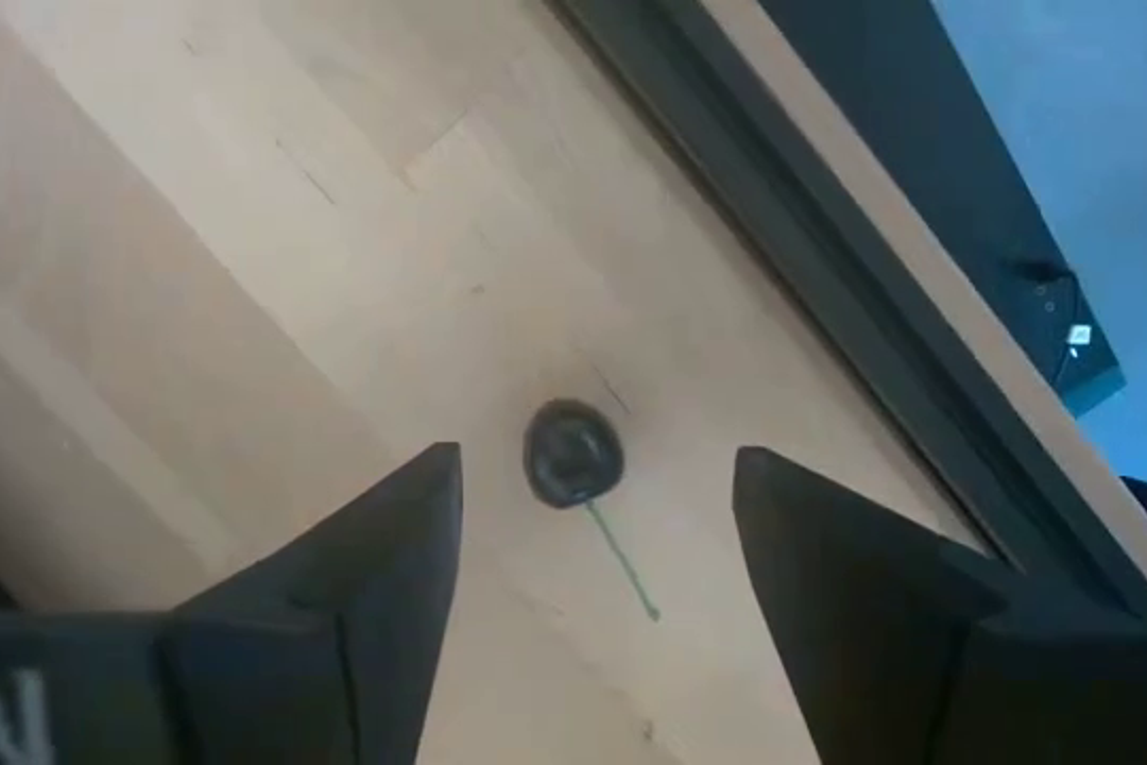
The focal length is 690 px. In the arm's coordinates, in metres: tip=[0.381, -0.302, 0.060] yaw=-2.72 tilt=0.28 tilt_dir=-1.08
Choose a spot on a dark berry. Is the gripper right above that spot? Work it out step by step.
Dark berry: pixel (574, 451)
Going straight down, the gripper lands at: (581, 443)
Offset right in the picture ≈ -0.002 m
Offset up in the picture ≈ -0.001 m
Picture right, in the arm's axes = (cos(yaw), sin(yaw)) = (cos(-2.72), sin(-2.72)) = (-0.912, -0.409)
Picture up, in the arm's axes = (-sin(yaw), cos(yaw)) = (0.409, -0.912)
Move = offset right · picture right + offset up · picture up = -0.002 · (-0.912, -0.409) + (-0.001) · (0.409, -0.912) = (0.001, 0.002) m
Target = tip + move = (0.381, -0.302) + (0.001, 0.002) = (0.382, -0.300) m
Length of the move = √(0.001² + 0.002²) = 0.002 m
Lined up (within 0.02 m)? 0.002 < 0.02, so yes
